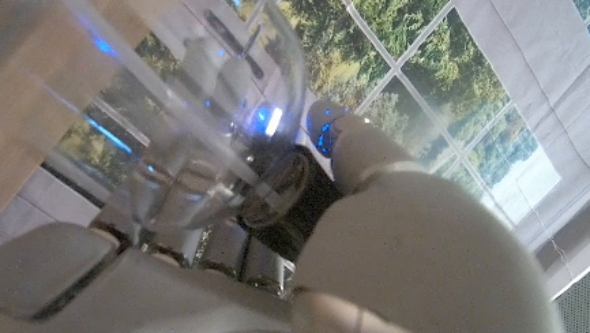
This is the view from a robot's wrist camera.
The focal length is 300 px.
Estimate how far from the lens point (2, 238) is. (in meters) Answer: About 0.367 meters
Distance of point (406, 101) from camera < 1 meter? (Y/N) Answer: Y
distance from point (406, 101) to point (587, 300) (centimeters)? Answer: About 117.6 centimeters
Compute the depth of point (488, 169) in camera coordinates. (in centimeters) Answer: About 61.1 centimeters
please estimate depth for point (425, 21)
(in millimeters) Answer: About 517 millimeters
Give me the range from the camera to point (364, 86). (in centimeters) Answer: About 50.5 centimeters
